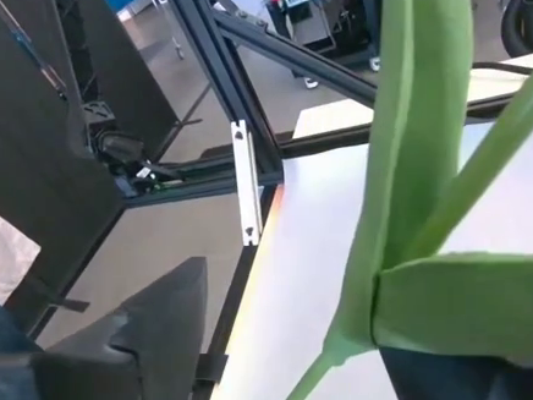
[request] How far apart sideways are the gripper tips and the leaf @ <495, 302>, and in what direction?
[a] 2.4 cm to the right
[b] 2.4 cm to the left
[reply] a
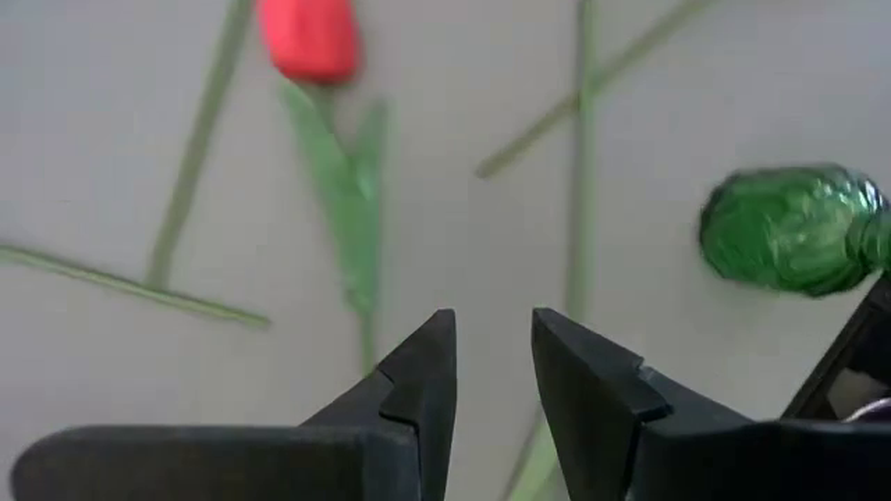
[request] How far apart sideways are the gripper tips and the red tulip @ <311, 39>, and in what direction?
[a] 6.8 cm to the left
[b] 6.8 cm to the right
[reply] a
